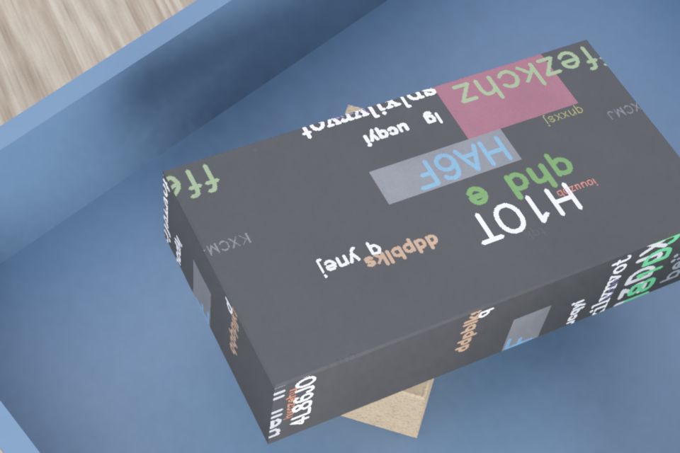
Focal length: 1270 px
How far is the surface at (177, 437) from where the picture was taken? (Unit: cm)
Roughly 50.0 cm
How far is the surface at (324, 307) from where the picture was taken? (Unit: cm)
Roughly 41.1 cm
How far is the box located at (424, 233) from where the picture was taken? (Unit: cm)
Roughly 43.3 cm
